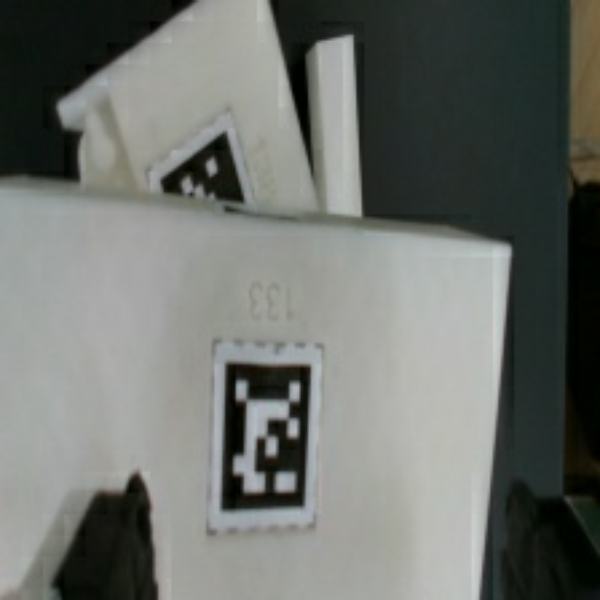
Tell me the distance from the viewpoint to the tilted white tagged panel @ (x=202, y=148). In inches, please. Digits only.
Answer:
4.6
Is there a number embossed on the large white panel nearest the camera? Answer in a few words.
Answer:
Yes, there is.
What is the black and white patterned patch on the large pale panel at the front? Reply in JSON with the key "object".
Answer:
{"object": "fiducial marker"}
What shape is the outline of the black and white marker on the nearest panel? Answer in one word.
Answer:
Rectangular
